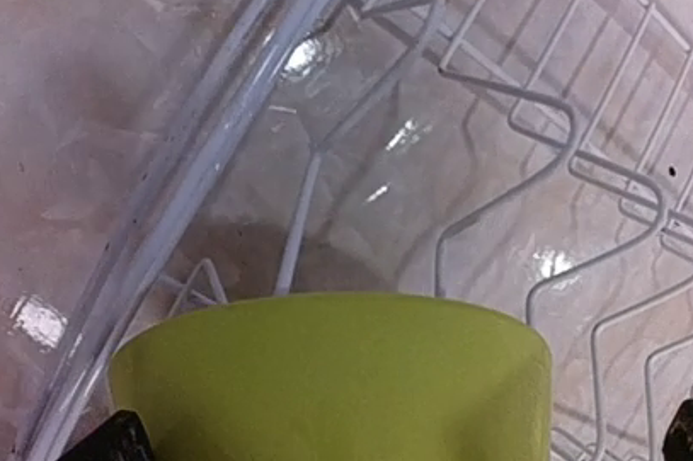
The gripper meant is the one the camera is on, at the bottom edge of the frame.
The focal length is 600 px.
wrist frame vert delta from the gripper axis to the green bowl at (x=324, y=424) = up: 14 mm
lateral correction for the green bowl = left
